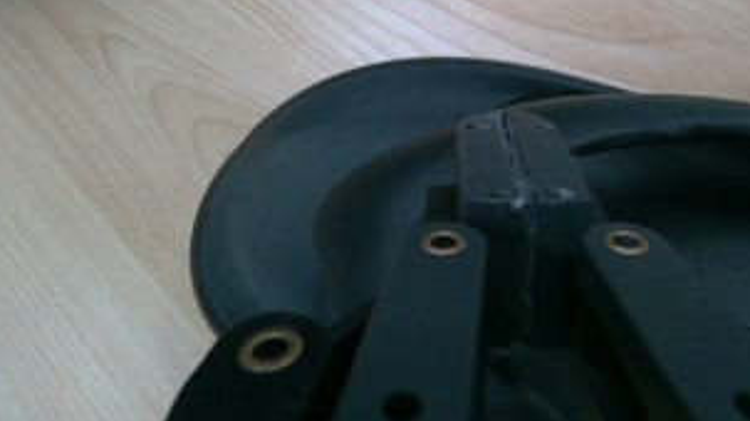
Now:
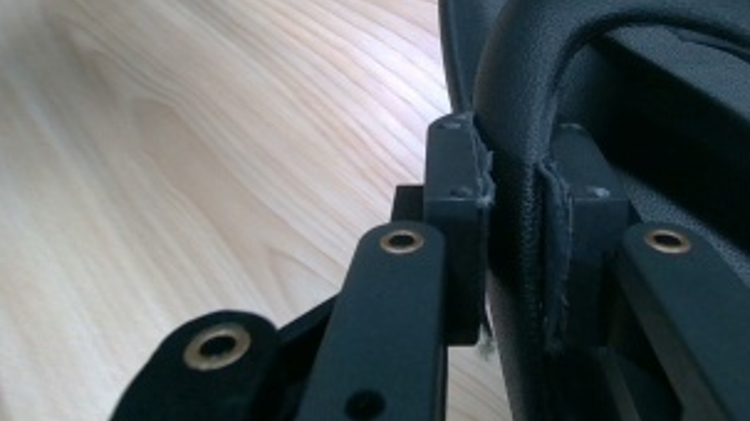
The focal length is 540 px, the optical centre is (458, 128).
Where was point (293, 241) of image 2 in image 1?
[122, 27]
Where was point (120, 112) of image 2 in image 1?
out of view
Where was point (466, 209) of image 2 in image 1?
on the gripper
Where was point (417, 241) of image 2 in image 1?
on the gripper
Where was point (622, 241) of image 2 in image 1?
on the gripper
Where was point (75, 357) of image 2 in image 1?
out of view
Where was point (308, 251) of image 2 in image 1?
[134, 33]
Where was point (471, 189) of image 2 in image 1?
on the gripper
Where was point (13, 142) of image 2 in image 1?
out of view
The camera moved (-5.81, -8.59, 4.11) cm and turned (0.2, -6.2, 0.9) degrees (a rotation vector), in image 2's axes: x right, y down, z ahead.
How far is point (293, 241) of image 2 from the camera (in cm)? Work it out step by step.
Same point in image 1: (122, 27)
Lens distortion: small
With the camera's turn undone = (122, 27) rotated by (-0.2, 6.2, -0.9) degrees = (197, 39)
Shift in y = 39 - 241 = -202 px
Pixels from centre = 39 - 128 = -89 px
Depth = (focal length * move down - pixels from centre * move ahead) / shift = (540 * (-8.59) - (-89) * 4.11) / (-202) = (-4638.6 - (-365.79)) / (-202) = -4272.81 / (-202) = 21.2 cm
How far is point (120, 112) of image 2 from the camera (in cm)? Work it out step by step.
Same point in image 1: out of view, so can't triangulate
Depth by eye ~ 27.4 cm
